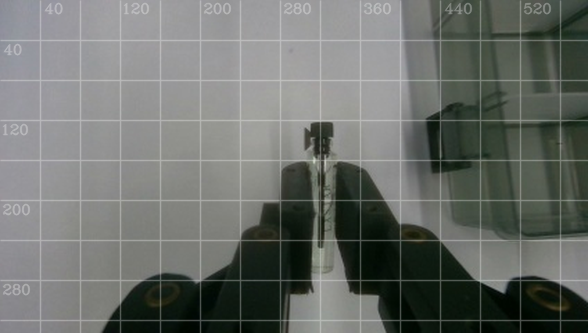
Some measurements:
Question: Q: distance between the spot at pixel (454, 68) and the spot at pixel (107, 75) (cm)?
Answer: 15.8 centimetres

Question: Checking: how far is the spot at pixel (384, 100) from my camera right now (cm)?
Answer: 14.8 centimetres

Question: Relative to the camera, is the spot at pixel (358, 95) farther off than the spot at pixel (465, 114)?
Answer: Yes

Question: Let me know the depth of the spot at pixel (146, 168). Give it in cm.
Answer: 13.7 centimetres

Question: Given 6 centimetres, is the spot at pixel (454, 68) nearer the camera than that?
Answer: No

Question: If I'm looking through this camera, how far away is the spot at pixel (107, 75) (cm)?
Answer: 14.0 centimetres

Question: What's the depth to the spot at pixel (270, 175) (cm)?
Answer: 14.0 centimetres

